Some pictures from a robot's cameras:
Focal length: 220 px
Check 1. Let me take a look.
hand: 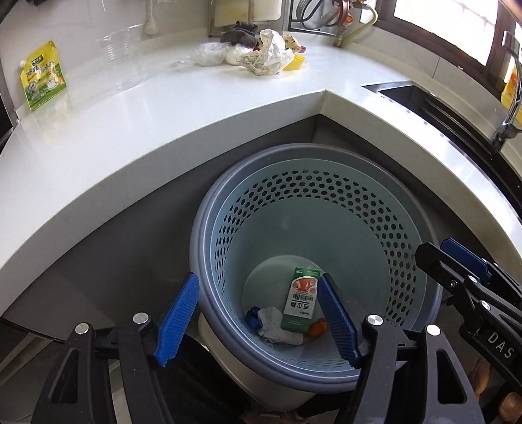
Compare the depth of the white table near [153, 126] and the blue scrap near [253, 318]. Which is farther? the blue scrap
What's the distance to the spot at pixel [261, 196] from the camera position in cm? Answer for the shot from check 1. 28.3cm
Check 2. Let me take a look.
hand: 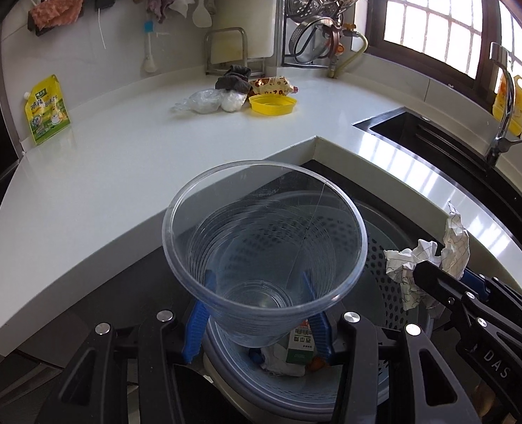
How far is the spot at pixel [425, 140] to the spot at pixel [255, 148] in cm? 58.0cm
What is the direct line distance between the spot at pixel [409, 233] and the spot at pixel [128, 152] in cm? 38.0cm
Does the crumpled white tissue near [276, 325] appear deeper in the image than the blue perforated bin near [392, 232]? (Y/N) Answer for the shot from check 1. Y
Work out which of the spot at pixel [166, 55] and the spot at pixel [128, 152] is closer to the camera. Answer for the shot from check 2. the spot at pixel [128, 152]
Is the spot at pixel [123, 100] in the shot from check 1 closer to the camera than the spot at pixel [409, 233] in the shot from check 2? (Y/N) Y
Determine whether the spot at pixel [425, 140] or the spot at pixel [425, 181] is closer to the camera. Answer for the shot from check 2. the spot at pixel [425, 181]
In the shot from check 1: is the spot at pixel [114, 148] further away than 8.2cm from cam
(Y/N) Y
